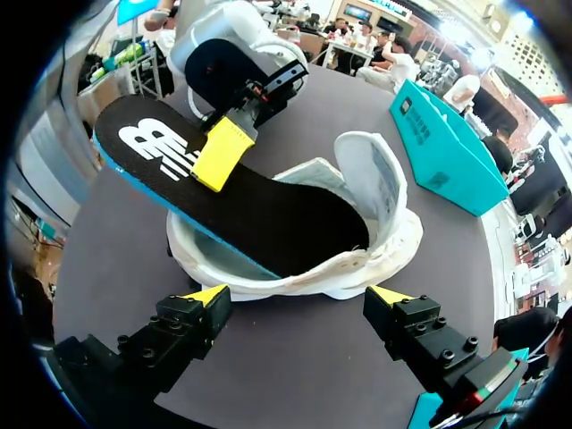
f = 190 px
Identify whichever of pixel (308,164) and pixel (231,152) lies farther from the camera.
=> Pixel (308,164)
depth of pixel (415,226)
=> 19.9 cm
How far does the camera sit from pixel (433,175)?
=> 30.9 cm
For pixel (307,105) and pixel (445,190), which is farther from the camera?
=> Pixel (307,105)
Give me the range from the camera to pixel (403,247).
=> 18.5 cm
